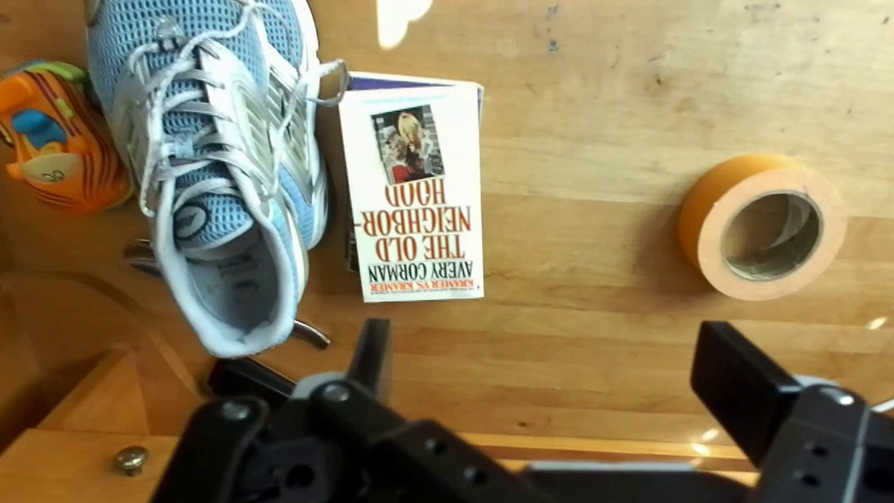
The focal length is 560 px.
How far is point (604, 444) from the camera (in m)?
0.619
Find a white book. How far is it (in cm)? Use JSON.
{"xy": [410, 116], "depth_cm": 43.0}
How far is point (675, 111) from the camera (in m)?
0.470
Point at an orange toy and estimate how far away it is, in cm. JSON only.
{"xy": [68, 164], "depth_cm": 43.8}
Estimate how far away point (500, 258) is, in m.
0.531
